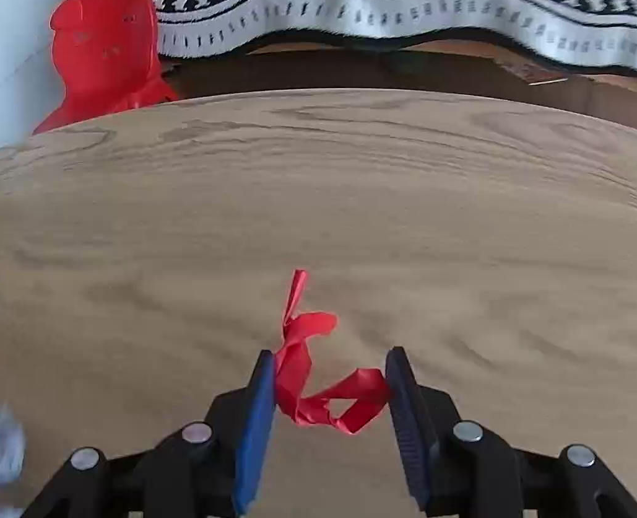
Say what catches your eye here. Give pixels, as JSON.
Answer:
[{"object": "red scrap", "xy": [326, 396]}]

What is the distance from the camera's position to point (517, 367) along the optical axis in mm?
140

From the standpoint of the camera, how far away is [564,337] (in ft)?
0.472

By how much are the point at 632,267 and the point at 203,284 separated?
235 mm

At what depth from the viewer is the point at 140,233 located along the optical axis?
8.58 inches

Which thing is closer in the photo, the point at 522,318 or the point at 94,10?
the point at 522,318

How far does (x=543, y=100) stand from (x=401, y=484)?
1279mm

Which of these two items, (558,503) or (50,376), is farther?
(50,376)

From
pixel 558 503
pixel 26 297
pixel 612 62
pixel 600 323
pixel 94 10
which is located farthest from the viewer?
pixel 94 10

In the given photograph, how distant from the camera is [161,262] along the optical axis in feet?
0.660

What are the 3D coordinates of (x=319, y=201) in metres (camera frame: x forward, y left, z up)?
(0.212, 0.000, 0.032)

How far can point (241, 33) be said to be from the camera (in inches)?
28.96

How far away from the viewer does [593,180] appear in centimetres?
19.9

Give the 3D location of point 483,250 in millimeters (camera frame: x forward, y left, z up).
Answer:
(179, -83, 5)

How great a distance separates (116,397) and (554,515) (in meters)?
0.178

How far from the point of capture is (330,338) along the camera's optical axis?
16.1 cm

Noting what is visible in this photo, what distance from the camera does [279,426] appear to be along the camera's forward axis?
14.0 cm

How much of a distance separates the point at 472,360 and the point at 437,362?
0.049 feet
